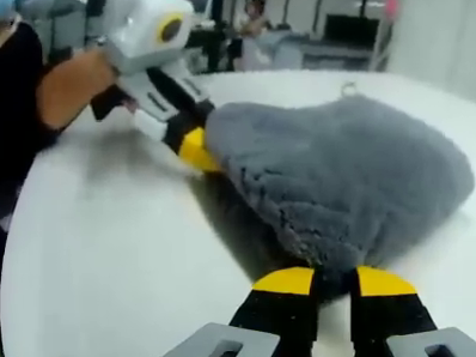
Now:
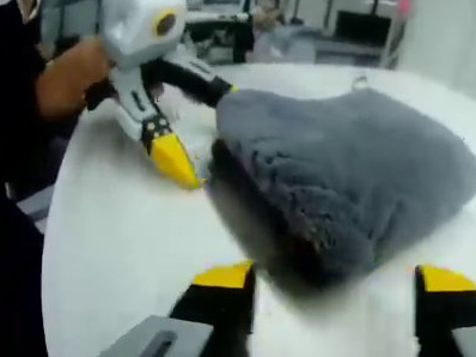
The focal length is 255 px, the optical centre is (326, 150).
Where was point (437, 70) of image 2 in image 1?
[427, 70]
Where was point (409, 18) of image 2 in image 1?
[397, 19]
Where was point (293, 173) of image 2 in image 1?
moved
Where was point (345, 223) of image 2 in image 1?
moved
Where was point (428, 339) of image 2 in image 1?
on the gripper
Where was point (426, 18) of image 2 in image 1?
[414, 18]
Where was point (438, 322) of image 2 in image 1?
on the gripper
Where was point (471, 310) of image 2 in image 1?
on the gripper
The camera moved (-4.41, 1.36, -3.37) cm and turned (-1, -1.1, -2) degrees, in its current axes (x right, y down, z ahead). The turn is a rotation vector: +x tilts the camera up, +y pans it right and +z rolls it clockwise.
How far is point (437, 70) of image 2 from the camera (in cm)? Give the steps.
In image 1: (427, 70)
Lens distortion: too large to triangulate
Estimated depth ≈ 237.0 cm
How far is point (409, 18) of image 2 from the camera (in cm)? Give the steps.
In image 1: (397, 19)
Lens distortion: too large to triangulate
Estimated depth ≈ 239.7 cm
